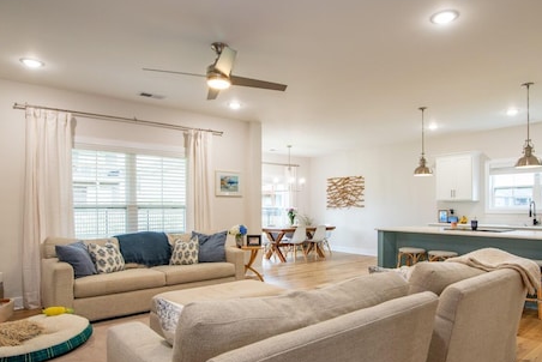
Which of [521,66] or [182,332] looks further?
[521,66]

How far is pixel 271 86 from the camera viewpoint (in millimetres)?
3322

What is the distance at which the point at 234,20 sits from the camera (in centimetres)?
295

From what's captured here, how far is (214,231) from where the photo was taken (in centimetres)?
588

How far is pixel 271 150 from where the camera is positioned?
931 cm

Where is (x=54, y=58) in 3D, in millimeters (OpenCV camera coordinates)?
(-2064, -1174, 3802)

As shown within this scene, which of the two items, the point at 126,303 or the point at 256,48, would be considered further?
the point at 126,303

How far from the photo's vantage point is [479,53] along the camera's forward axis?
3.39 metres

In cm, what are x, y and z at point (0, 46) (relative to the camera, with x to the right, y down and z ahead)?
(-239, -119, 356)

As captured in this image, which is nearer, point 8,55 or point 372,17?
point 372,17

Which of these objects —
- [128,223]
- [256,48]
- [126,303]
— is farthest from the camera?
[128,223]

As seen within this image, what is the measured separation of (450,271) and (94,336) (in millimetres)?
3074

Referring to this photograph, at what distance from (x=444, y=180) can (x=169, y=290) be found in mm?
5507

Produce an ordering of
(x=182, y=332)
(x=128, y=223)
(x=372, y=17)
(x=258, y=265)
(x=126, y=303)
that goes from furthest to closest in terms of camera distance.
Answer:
(x=258, y=265) > (x=128, y=223) > (x=126, y=303) > (x=372, y=17) > (x=182, y=332)

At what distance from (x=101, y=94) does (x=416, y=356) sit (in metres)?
4.81

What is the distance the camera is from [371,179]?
8938mm

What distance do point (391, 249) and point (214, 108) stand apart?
133 inches

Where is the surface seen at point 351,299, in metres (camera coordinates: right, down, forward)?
(0.34, 0.50, 1.54)

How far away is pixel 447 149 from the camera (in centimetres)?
738

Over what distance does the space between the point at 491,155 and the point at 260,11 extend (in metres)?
5.74

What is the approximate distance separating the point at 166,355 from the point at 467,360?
1.66m

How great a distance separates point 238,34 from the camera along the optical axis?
3164 mm

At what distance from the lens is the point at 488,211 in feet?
22.0
